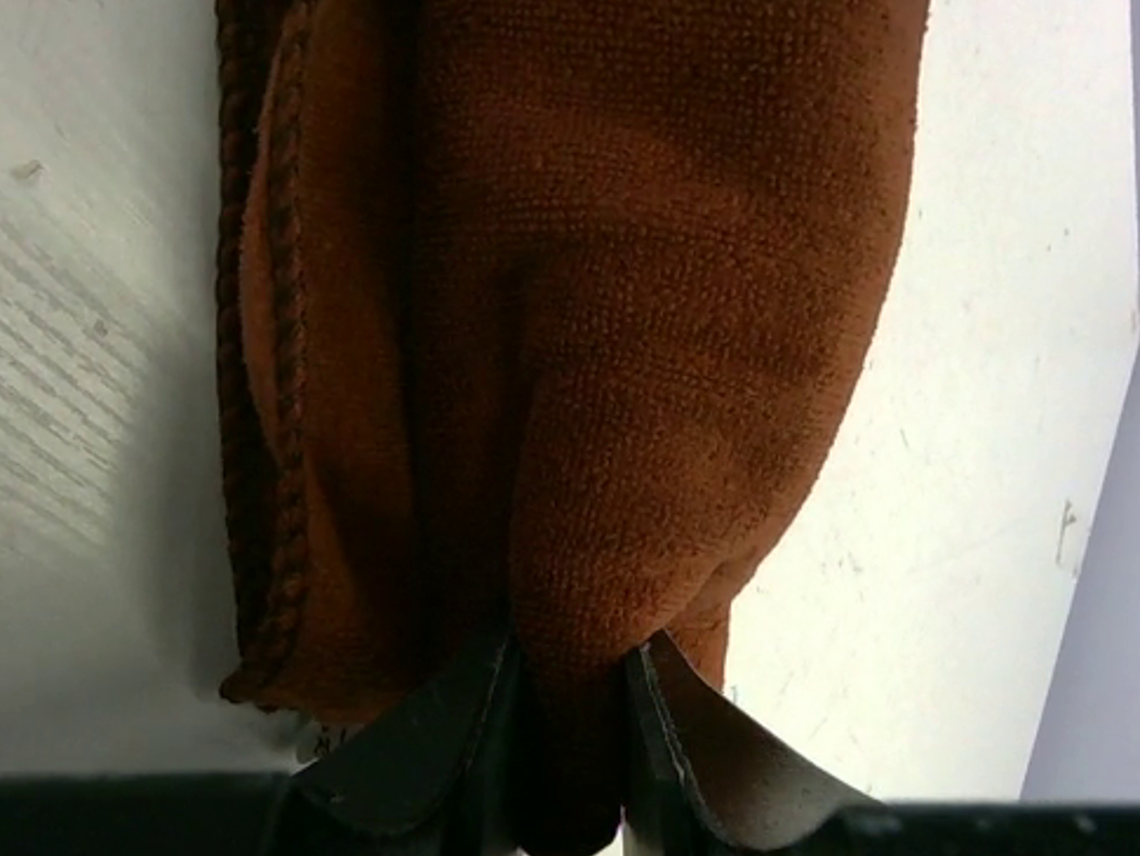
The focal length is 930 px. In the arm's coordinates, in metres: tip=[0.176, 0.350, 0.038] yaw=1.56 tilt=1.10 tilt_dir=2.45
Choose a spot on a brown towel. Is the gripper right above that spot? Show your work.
Brown towel: pixel (565, 191)
Where the gripper would land: (441, 599)
Error right in the image ~ -0.016 m (measured parallel to the ground, though from here the point appears right of the landing spot)
Error up in the image ~ 0.063 m
Image right, in the arm's axes = (cos(yaw), sin(yaw)) = (cos(1.56), sin(1.56)) = (0.011, 1.000)
Image up, in the arm's axes = (-sin(yaw), cos(yaw)) = (-1.000, 0.011)
Move = error right * image right + error up * image up = -0.016 * (0.011, 1.000) + 0.063 * (-1.000, 0.011) = (-0.063, -0.015) m
New position = tip + move = (0.176, 0.350) + (-0.063, -0.015) = (0.113, 0.335) m
Length of the move = sqrt((-0.063)**2 + (-0.015)**2) = 0.065 m
Lined up (within 0.02 m)? 0.065 >= 0.02, so no
